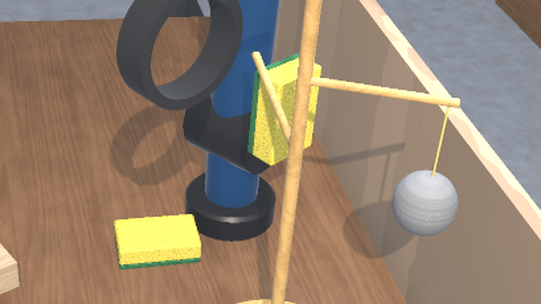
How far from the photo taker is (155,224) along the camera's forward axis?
42.36 inches

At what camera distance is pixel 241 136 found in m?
1.023

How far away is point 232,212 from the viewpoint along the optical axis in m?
1.092

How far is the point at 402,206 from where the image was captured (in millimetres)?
791

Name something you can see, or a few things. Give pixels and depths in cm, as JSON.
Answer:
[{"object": "ball", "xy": [425, 202], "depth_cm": 78.1}]

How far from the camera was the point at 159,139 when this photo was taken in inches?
49.83
